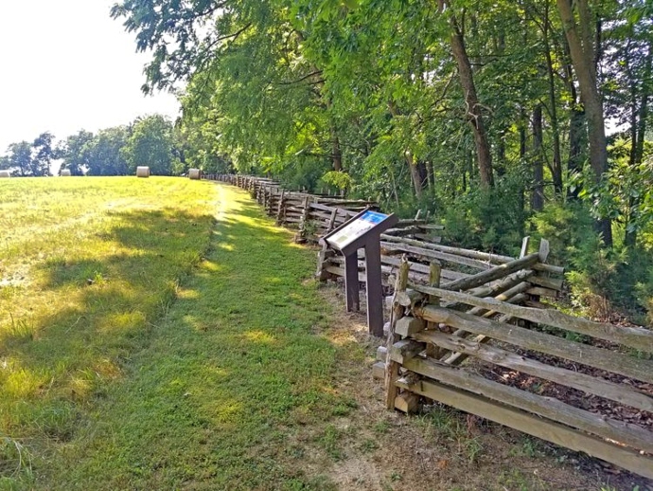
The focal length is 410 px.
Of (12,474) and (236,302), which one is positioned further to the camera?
(236,302)

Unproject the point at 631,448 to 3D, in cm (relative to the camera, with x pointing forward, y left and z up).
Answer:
(297, -222, -148)

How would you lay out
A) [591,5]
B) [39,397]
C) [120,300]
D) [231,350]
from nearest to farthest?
[39,397] < [231,350] < [120,300] < [591,5]

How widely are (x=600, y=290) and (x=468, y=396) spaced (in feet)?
12.0

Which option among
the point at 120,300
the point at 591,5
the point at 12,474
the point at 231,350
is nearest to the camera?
the point at 12,474

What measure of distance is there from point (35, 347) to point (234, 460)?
284cm

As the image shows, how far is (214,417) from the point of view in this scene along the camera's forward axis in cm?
349

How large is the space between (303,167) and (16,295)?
14.4m

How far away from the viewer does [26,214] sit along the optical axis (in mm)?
12422

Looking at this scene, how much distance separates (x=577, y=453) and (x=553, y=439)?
368 mm

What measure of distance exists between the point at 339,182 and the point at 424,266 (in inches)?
377

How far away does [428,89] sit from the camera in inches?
437

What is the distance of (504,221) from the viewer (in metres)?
8.42

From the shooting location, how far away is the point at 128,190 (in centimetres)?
2319

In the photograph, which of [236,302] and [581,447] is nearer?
[581,447]

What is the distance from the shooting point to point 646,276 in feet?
18.1

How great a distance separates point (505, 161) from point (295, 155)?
827 centimetres

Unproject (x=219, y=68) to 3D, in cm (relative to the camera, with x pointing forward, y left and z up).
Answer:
(1541, 406, 667)

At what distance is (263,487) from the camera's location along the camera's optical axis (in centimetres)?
279

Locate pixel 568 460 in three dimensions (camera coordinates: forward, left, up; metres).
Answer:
(3.06, -1.82, -1.61)

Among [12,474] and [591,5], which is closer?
[12,474]

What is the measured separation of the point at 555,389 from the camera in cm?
402

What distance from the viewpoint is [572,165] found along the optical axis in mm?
9625
